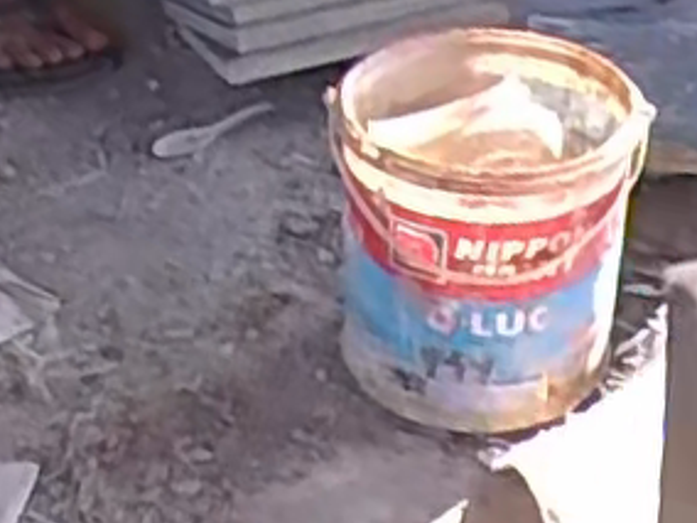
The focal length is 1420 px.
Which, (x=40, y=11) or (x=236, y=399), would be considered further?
(x=40, y=11)

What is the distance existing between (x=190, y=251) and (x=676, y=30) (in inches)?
18.33

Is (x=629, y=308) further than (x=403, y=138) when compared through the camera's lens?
Yes

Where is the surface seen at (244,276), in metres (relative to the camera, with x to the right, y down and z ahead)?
(-0.074, 0.010, 1.021)

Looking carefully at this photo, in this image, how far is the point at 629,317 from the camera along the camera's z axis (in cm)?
96.1

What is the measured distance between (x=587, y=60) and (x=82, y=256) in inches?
16.04

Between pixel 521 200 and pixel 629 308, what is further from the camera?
pixel 629 308

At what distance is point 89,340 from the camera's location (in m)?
0.981

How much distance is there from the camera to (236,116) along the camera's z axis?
3.849 feet

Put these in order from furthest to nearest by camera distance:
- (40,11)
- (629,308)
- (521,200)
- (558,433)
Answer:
(40,11)
(629,308)
(558,433)
(521,200)

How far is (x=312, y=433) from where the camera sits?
2.902ft

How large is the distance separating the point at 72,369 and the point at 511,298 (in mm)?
313

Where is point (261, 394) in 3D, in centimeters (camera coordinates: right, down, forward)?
(-5.5, 8.5, 92.2)

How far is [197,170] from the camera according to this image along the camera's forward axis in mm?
1132

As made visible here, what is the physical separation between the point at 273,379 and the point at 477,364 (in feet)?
0.514

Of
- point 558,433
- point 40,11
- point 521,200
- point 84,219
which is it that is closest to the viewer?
point 521,200

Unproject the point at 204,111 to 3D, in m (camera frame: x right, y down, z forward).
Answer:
(-0.119, -0.124, 1.189)

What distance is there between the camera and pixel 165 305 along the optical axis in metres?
1.006

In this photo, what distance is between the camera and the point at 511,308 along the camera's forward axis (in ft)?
2.679

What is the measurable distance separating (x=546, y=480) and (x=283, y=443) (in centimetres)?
18.3

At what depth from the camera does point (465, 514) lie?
0.833 meters

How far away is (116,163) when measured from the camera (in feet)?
3.779

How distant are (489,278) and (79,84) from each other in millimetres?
550
